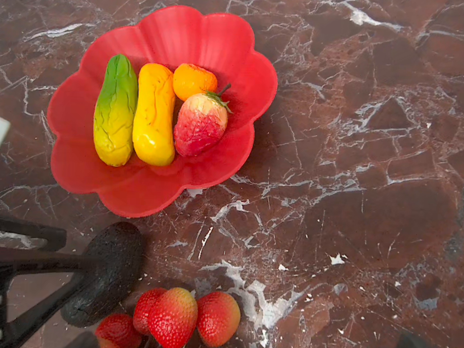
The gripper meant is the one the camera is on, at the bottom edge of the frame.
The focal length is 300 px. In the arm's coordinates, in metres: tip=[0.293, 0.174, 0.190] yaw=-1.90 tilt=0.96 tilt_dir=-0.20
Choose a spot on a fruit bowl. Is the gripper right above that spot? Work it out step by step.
Fruit bowl: at (180, 31)
Where the gripper would land: (280, 342)
Error right in the image ≈ -0.103 m
Error up in the image ≈ 0.328 m
Image right, in the arm's axes = (cos(yaw), sin(yaw)) = (cos(-1.90), sin(-1.90)) = (-0.323, -0.946)
Image up, in the arm's axes = (-sin(yaw), cos(yaw)) = (0.946, -0.323)
Move = error right × image right + error up × image up = -0.103 × (-0.323, -0.946) + 0.328 × (0.946, -0.323) = (0.344, -0.009) m
Goal = tip + move = (0.293, 0.174) + (0.344, -0.009) = (0.637, 0.165) m
Distance to move = √(0.344² + (-0.009)²) = 0.344 m
Lined up (within 0.02 m)? 0.344 ≥ 0.02, so no
